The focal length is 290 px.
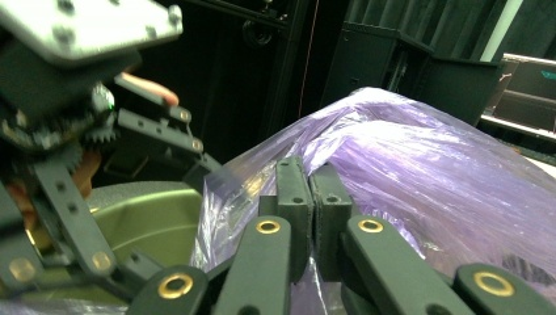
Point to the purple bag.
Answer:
(418,163)

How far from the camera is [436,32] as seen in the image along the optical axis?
1778 millimetres

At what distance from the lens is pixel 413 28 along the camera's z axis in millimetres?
1858

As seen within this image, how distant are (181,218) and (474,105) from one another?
165.3 cm

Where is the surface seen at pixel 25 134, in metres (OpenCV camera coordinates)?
(-0.097, -0.009, 0.109)

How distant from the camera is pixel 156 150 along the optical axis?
15.8 cm

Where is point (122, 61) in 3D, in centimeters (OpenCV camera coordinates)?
(-6.1, -3.8, 11.2)

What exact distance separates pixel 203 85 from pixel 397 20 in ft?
4.646

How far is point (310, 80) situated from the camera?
1.536m

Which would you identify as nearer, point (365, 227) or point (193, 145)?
point (365, 227)

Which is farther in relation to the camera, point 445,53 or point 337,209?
point 445,53

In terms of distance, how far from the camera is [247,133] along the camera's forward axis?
1.589m

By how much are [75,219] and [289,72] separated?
148.5cm

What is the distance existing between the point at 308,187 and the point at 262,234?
0.029m

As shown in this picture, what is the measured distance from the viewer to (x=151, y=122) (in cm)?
15.7

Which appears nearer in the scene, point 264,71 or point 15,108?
point 15,108

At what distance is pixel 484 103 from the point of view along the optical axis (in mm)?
1379

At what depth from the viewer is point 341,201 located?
0.078 meters
